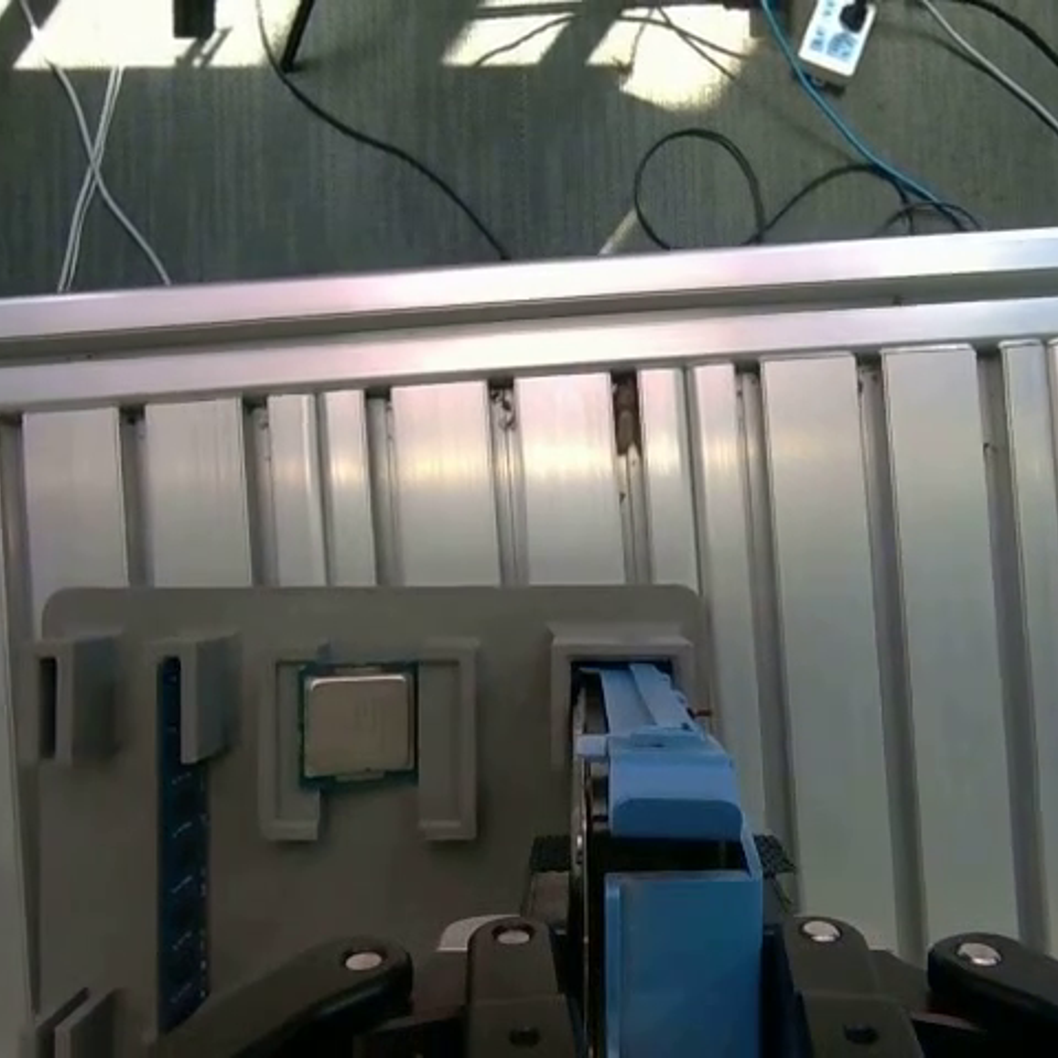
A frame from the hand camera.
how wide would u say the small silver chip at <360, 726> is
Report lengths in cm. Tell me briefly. Around 3.3cm, I'd say.
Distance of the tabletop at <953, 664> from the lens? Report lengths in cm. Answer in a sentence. It's roughly 28.4cm from the lens.
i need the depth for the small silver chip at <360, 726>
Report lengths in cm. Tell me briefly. 26.3cm from the camera.
